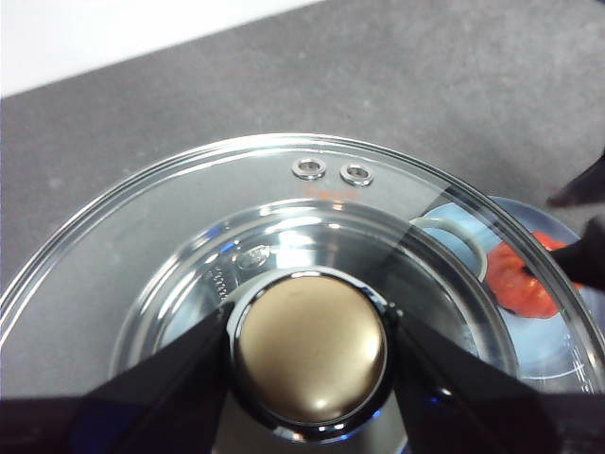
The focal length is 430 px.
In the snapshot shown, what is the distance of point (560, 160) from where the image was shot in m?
0.55

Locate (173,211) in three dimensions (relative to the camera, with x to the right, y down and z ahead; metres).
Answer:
(-0.058, -0.007, 0.184)

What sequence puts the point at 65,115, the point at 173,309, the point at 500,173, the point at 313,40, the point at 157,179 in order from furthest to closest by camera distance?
the point at 313,40
the point at 65,115
the point at 500,173
the point at 157,179
the point at 173,309

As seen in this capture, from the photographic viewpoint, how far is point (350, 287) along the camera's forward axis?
112 millimetres

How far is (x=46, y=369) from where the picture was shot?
0.34 meters

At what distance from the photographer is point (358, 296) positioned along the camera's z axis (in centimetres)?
11.1

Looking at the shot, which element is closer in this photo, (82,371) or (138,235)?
(138,235)

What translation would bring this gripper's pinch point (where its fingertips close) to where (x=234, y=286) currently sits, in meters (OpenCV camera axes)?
(-0.030, -0.003, 0.040)

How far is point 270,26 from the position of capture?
28.23 inches

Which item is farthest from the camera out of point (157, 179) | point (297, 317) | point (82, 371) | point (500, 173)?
point (500, 173)

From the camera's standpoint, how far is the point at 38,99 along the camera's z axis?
0.60 m

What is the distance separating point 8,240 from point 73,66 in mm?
284

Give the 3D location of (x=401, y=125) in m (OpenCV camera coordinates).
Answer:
(0.124, -0.138, 0.581)

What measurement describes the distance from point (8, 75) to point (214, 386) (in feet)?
2.10

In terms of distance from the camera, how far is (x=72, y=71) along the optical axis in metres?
0.61

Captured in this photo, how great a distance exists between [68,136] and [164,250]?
47.4 cm

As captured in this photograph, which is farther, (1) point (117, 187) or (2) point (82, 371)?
(2) point (82, 371)

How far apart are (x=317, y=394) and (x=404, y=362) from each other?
2.4cm

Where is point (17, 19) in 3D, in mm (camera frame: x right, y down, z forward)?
(-362, -258, 529)

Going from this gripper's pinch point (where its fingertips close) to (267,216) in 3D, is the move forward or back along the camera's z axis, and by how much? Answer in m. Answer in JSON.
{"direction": "forward", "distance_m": 0.052}

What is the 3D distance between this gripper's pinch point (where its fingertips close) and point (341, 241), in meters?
0.06

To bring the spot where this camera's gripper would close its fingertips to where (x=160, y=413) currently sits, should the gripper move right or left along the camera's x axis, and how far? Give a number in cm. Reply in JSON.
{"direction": "left", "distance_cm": 2.6}

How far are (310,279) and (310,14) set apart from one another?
28.91 inches

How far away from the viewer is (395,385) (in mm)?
113

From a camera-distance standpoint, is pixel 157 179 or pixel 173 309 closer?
pixel 173 309

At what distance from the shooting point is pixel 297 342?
10.3cm
